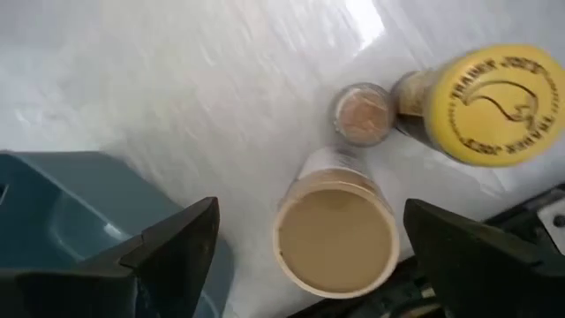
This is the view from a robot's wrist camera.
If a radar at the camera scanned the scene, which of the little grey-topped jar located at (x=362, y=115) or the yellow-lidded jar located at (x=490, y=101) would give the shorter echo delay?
The yellow-lidded jar.
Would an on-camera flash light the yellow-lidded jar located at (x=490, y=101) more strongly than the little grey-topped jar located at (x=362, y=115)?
Yes.
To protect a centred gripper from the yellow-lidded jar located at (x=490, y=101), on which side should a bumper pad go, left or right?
Right.
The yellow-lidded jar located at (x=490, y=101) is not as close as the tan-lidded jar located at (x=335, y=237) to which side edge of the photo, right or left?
Left.
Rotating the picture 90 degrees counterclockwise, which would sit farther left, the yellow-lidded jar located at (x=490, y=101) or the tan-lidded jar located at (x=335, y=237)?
The yellow-lidded jar.
